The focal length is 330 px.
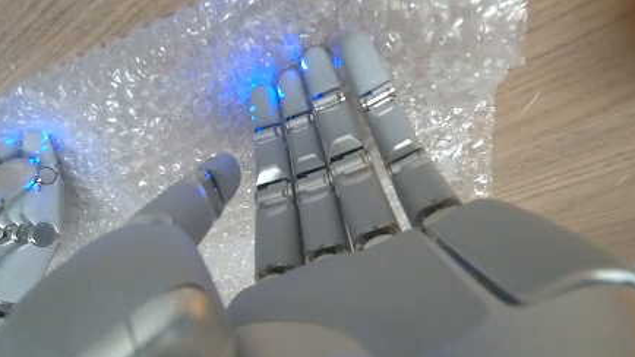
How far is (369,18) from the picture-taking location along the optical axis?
0.480 feet

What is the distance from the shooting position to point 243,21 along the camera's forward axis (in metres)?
0.152

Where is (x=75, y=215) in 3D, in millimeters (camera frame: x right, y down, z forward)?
(-182, 26, 229)

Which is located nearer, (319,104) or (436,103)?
(319,104)

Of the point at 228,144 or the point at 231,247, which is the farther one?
the point at 231,247

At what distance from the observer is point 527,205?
0.750 ft

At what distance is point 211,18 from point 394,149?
0.347 feet

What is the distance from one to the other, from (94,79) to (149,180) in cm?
6.3

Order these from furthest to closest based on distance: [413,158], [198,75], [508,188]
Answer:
[508,188] > [198,75] > [413,158]

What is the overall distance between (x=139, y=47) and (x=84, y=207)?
0.425 feet

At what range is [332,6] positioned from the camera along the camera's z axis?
5.71 inches

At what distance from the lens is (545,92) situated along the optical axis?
177 millimetres

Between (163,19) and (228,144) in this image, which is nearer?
(163,19)

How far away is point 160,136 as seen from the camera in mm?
185

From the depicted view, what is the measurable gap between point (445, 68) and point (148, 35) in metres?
0.145

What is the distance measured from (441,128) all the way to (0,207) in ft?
0.826

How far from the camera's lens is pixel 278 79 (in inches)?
6.38

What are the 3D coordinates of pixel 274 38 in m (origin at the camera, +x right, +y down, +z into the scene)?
(-0.021, -0.062, 0.156)

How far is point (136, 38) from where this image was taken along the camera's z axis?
156 mm

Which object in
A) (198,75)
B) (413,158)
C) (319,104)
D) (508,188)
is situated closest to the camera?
(413,158)

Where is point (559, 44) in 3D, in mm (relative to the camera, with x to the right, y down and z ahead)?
(112, -57, 162)

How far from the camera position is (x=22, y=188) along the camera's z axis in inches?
7.12

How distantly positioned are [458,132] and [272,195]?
0.386ft
